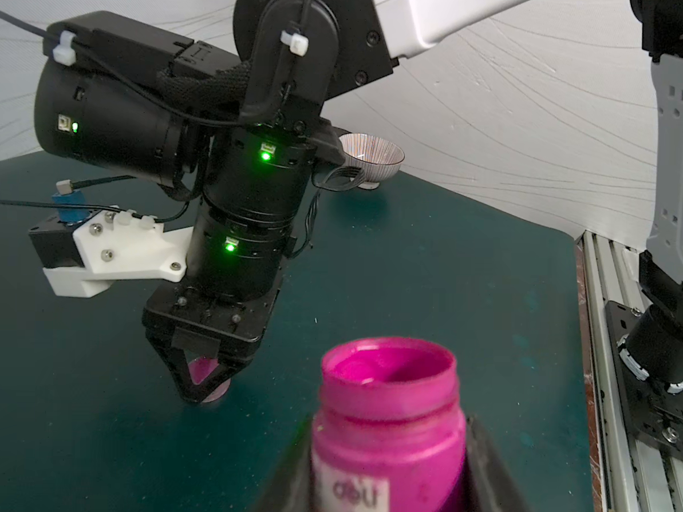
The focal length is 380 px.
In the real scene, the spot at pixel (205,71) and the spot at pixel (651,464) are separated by 43.8cm, point to point.
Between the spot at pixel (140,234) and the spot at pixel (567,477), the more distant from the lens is the spot at pixel (567,477).
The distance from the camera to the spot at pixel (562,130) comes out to 59.0cm.
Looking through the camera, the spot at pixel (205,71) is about 18.4cm away.
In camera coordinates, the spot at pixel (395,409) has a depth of 6.8cm.
